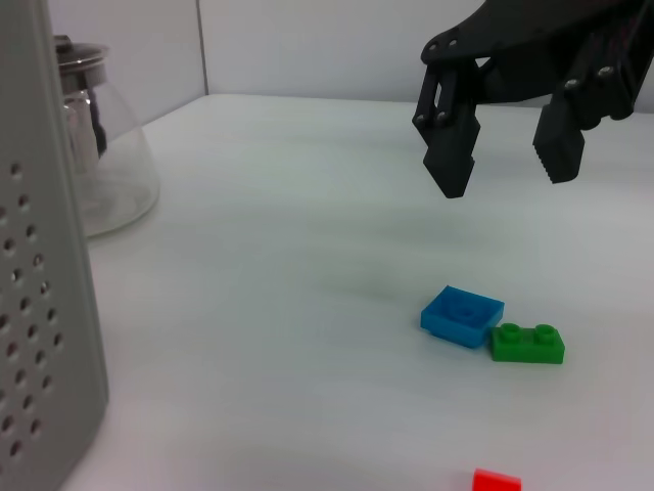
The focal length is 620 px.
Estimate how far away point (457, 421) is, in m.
0.26
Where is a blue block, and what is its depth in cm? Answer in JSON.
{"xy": [462, 313], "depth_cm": 31.1}
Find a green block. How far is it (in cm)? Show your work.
Pixel: (526, 345)
Edges: (489, 342), (563, 344)
Span in pixels = √((563 - 489)² + (344 - 342)²) = 74 px
True span ≈ 3.3 cm
Distance from the camera = focal length · true span / span in pixels = 620 · 3.3 / 74 = 27.6 cm
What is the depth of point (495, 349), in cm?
29.2
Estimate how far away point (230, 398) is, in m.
0.28
